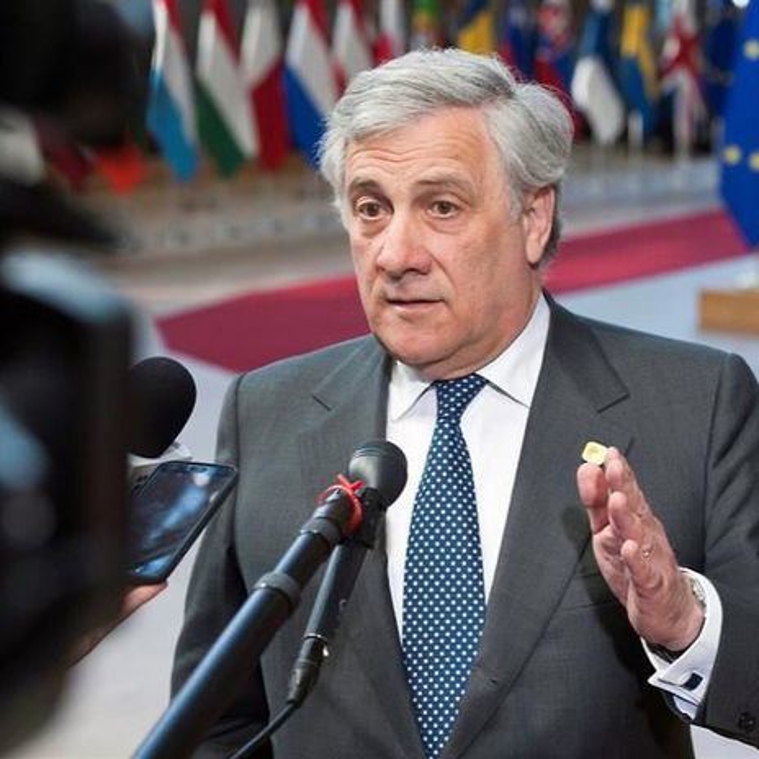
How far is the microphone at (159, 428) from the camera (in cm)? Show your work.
Edges: (148, 357), (144, 479)
Real size parallel to the image plane ~ 10.4 cm
Apparent size = sqrt((148 - 144)**2 + (479 - 357)**2) = 122 px
Focal length ~ 1920 px
Depth = focal length * real size / apparent size = 1920 * 10.4 / 122 = 163.7 cm
